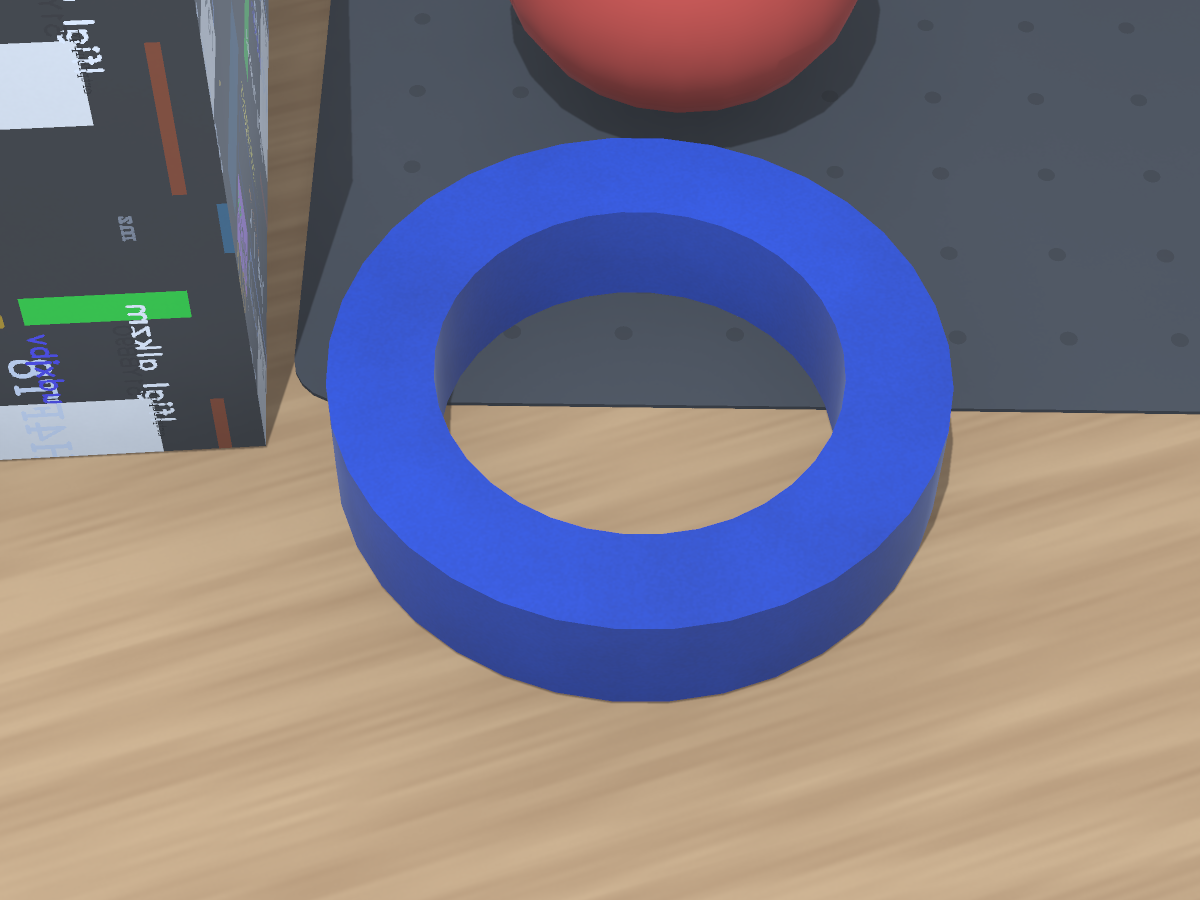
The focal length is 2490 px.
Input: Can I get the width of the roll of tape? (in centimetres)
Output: 11.4 centimetres.
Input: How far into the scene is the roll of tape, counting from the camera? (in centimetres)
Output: 43.0 centimetres.
